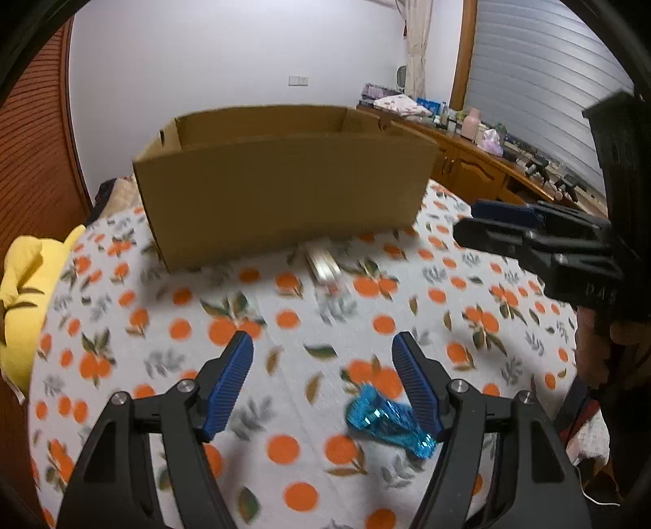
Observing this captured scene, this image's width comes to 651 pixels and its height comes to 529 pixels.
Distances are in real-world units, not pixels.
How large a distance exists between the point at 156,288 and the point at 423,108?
204.9cm

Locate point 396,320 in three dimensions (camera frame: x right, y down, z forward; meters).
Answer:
(0.063, 0.043, 0.207)

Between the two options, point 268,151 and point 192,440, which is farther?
point 268,151

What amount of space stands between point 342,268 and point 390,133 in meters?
0.208

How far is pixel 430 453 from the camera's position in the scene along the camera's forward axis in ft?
0.387

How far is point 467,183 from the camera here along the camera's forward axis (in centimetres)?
122.4

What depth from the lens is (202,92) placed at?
135.7 centimetres

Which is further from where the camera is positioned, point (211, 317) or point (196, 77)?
point (196, 77)

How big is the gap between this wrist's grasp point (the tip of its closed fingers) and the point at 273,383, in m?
0.061

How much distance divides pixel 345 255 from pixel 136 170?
0.214 metres

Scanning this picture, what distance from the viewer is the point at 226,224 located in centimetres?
20.6

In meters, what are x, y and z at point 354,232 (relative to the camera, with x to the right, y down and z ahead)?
(0.035, -0.043, 0.283)

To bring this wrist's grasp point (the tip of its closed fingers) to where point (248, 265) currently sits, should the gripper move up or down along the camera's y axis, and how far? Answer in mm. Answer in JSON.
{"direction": "up", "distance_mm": 40}

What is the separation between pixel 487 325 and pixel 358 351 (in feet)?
0.462

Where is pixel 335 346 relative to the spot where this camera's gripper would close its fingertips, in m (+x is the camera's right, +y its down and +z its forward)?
(0.009, 0.023, 0.053)

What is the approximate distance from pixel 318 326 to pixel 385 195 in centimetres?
15.9

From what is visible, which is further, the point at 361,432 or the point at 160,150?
the point at 160,150

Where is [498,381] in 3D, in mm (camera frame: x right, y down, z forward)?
(153, 97, 163)

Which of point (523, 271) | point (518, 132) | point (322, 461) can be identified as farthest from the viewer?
point (518, 132)

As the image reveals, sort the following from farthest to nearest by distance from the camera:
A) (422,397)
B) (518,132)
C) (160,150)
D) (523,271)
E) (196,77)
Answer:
1. (196,77)
2. (518,132)
3. (523,271)
4. (160,150)
5. (422,397)

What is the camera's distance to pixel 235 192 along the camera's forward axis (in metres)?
0.189

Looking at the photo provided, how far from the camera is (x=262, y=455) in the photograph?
0.389 feet

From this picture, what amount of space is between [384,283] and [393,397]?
0.373 ft

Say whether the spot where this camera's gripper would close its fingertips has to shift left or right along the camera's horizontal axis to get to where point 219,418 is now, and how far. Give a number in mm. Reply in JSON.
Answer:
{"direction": "left", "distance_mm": 36}

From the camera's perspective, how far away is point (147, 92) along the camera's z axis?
1121 millimetres

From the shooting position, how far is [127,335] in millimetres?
160

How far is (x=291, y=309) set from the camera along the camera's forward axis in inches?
8.08
